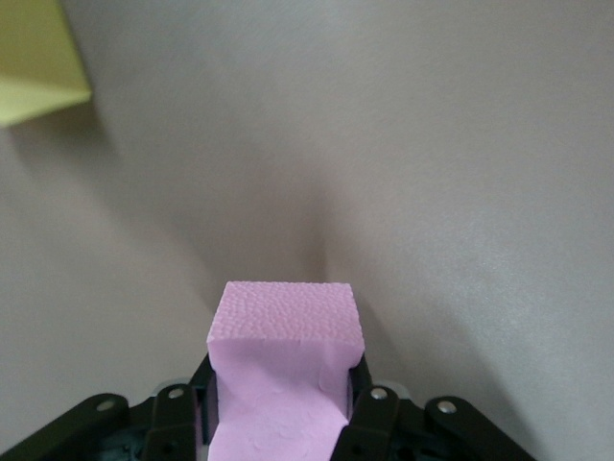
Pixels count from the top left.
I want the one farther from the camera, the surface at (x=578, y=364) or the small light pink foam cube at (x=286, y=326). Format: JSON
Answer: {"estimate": "surface at (x=578, y=364)"}
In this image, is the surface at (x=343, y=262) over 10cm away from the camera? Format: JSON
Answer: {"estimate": true}
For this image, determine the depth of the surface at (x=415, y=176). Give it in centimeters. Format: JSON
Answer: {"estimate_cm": 20.3}
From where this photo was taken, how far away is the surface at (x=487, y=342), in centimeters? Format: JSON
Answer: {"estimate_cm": 22.1}
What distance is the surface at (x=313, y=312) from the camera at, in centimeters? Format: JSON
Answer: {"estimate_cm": 14.4}
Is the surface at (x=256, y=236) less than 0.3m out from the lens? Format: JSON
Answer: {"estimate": true}
